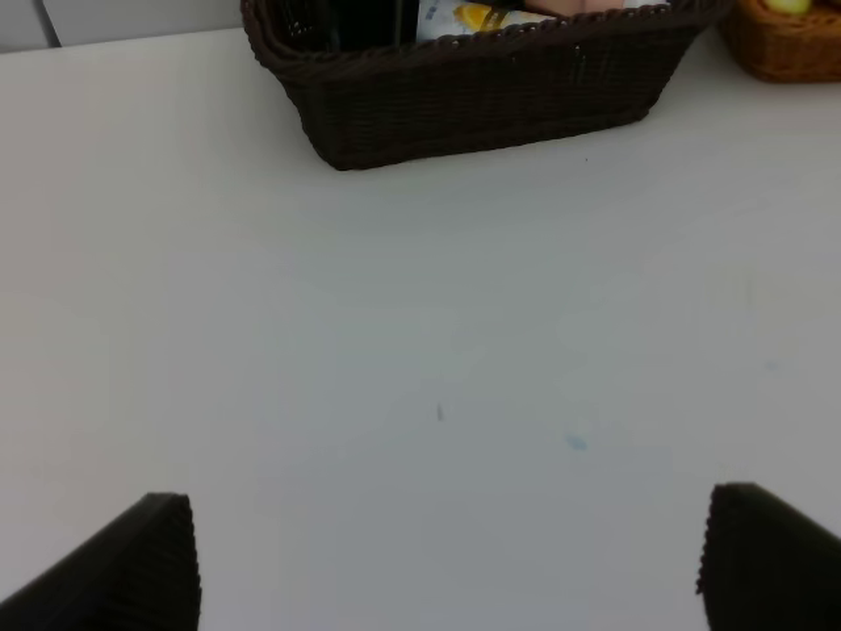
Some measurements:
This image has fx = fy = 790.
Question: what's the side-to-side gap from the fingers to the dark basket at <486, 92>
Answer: Right: 3.6 cm

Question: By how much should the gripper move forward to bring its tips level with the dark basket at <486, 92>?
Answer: Around 41.6 cm

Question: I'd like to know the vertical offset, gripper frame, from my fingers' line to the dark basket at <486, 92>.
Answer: Up: 1.1 cm

